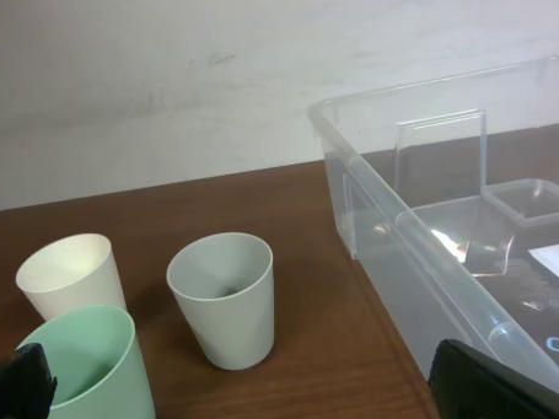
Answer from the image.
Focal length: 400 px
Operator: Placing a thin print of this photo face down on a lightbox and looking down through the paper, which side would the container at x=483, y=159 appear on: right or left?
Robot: left
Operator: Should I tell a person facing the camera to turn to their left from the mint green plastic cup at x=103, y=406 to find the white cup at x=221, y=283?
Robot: yes
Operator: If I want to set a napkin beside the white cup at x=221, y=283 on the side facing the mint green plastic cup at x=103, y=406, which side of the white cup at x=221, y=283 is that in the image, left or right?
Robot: left
